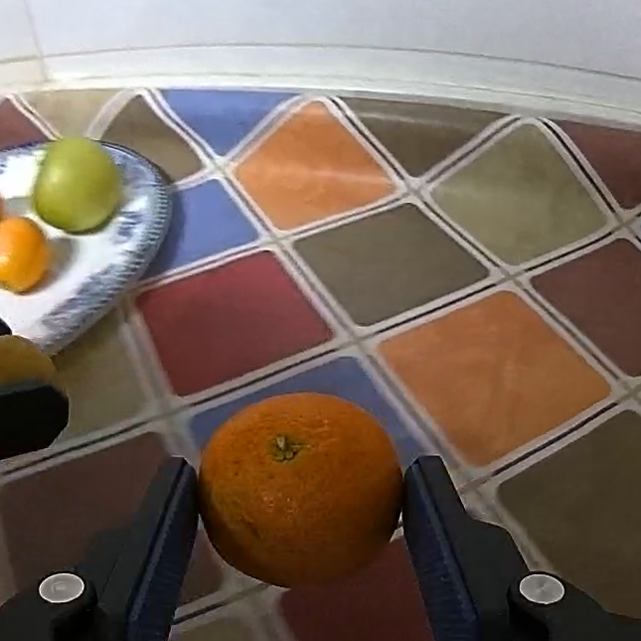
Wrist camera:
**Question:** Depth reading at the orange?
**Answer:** 10.4 cm

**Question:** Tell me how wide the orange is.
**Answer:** 3.8 cm

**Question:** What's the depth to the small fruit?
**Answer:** 13.6 cm

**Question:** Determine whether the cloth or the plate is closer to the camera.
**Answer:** The cloth

